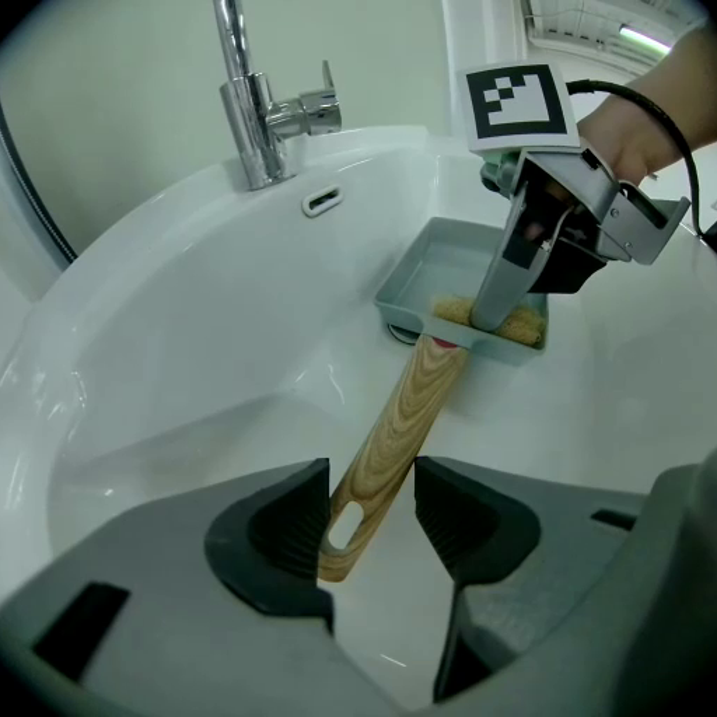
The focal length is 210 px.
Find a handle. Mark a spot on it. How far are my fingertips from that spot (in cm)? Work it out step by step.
Where the fingertips would meet: at (383, 454), depth ≈ 11.0 cm
Handle: at (395, 429), depth ≈ 11.0 cm
Ahead = object depth - fingertip depth = 11.0 - 11.0 = 0.0 cm
Right of the fingertips ≈ 0.6 cm
Down from the fingertips ≈ -1.5 cm
Distance = √(ahead² + right² + down²) = √(0.0² + 0.6² + (-1.5)²) = 1.6 cm
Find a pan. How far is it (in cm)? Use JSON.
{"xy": [458, 273], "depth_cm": 25.3}
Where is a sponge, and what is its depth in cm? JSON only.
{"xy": [520, 326], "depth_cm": 14.7}
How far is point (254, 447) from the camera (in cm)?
15.5
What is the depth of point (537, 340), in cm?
14.6
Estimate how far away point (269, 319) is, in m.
0.16
